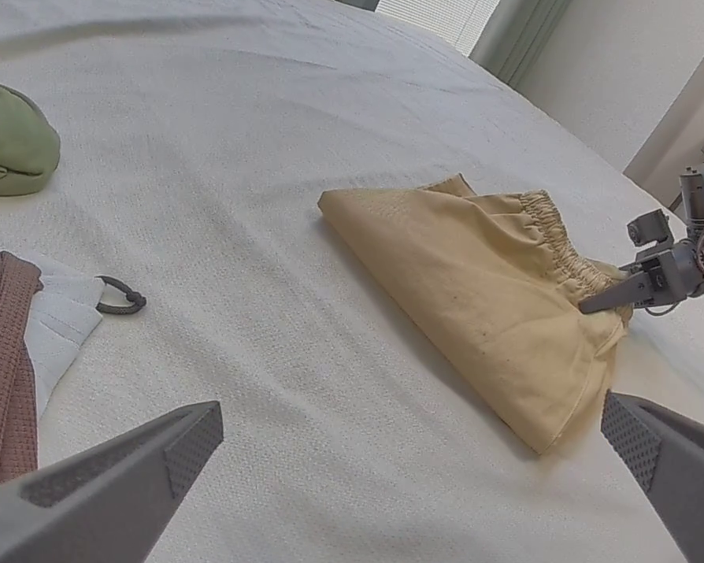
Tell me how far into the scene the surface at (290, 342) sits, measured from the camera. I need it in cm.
25.2

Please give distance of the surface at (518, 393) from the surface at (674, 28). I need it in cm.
209.7

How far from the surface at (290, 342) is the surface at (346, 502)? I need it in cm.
9.8

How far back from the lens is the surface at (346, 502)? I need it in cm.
19.8

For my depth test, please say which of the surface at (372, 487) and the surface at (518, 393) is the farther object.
surface at (518, 393)

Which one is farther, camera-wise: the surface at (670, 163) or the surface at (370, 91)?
surface at (670, 163)

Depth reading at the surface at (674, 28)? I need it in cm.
127.7

